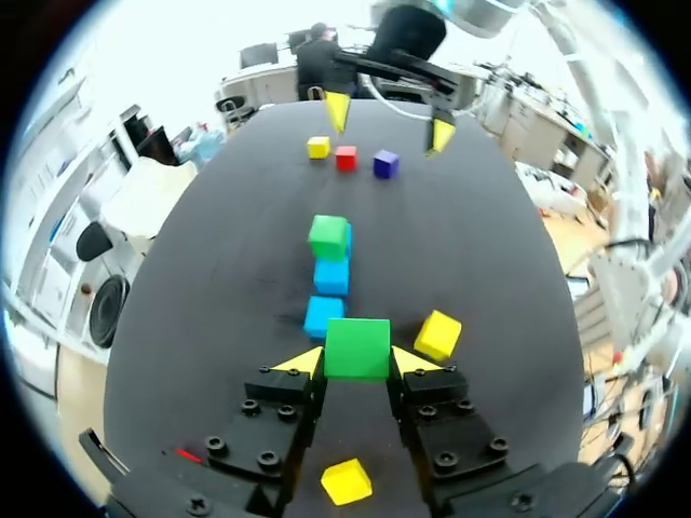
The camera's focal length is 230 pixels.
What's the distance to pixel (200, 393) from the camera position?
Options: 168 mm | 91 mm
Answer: 168 mm
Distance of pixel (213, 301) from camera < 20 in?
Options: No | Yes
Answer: Yes
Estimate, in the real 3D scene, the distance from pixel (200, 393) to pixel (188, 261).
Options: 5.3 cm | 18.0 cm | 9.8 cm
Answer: 18.0 cm
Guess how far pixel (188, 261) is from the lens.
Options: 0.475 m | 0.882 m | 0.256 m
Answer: 0.256 m
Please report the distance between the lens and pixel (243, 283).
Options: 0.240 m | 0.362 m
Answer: 0.240 m
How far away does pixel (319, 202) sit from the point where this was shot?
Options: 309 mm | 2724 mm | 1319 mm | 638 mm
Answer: 309 mm
